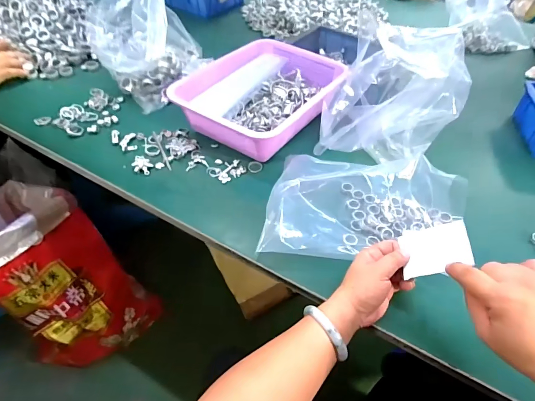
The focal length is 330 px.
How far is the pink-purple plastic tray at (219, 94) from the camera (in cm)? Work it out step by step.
Endpoints: (167, 96), (347, 70)
True span ≈ 34.7 cm
Span in pixels = sqrt((347 - 167)^2 + (96 - 70)^2) = 182 px
Depth = focal length * true span / span in pixels = 330 * 34.7 / 182 = 62.9 cm
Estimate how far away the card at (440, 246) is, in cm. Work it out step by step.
Endpoints: (402, 271), (473, 256)
True span ≈ 8.1 cm
Span in pixels = sqrt((473 - 402)^2 + (271 - 256)^2) = 73 px
Depth = focal length * true span / span in pixels = 330 * 8.1 / 73 = 36.6 cm
